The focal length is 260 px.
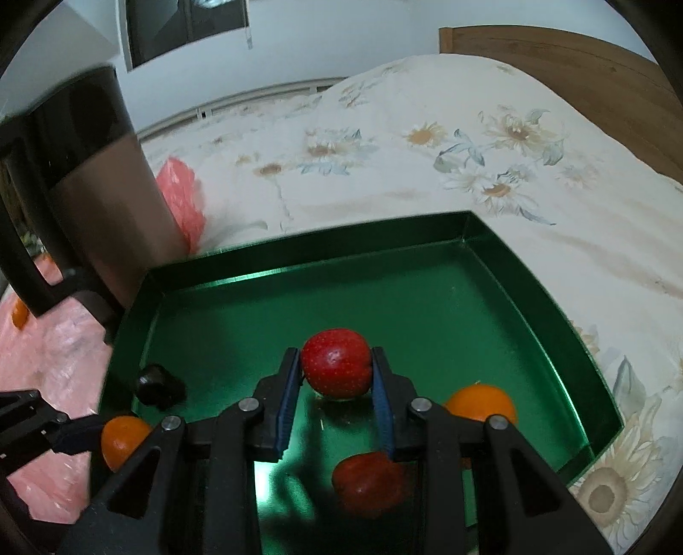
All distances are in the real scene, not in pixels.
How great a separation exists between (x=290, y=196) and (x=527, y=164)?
37.2 centimetres

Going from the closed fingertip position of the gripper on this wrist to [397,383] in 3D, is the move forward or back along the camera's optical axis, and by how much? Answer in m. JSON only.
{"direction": "back", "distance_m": 0.037}

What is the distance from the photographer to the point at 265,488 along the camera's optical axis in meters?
0.101

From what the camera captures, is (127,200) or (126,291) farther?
(126,291)

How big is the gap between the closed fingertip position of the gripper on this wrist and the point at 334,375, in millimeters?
30

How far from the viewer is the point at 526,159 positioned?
308 millimetres

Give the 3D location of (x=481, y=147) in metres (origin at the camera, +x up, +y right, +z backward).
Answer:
(0.234, 0.248, -0.346)

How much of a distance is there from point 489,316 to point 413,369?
0.241ft

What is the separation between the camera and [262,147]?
1.541ft

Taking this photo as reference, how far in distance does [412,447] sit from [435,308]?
126 millimetres

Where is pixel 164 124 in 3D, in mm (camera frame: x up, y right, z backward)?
(1183, -1241, -1347)

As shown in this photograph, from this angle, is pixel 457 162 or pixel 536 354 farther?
pixel 457 162

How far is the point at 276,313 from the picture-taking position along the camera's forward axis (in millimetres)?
184

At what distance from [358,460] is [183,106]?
82.88 inches

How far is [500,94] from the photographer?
14.59 inches

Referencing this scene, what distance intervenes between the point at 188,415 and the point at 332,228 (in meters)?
0.170

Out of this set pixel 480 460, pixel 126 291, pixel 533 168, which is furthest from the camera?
pixel 533 168

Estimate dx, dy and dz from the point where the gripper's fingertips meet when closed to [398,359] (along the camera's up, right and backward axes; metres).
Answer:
(-0.007, 0.038, -0.022)

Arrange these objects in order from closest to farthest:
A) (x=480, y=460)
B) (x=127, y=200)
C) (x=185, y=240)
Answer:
(x=480, y=460)
(x=127, y=200)
(x=185, y=240)

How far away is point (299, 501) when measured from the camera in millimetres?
96

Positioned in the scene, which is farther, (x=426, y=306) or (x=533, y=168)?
(x=533, y=168)

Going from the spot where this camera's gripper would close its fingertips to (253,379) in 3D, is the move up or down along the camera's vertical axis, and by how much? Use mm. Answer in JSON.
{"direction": "down", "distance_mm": 20}

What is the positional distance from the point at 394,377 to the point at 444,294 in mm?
111

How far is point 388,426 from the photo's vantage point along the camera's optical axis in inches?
2.94

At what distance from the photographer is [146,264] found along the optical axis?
0.633ft

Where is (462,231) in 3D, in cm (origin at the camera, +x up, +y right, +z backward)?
(5.2, 12.1, -22.2)

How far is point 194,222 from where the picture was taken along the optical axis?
0.275m
